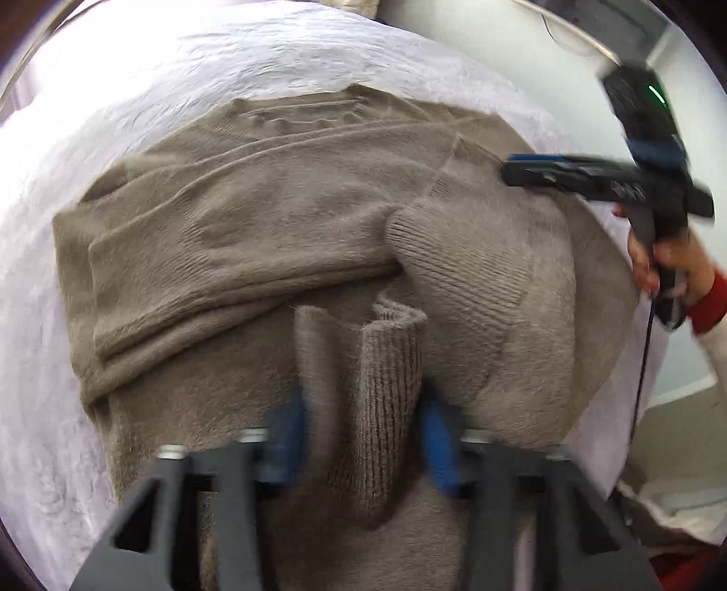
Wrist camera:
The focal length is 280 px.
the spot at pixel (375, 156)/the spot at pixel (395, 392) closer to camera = The spot at pixel (395, 392).
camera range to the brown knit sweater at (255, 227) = 13.2cm.
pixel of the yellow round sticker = Not visible.
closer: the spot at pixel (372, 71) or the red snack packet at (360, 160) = Not in view.
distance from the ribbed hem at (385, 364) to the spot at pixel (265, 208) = 10.7cm.
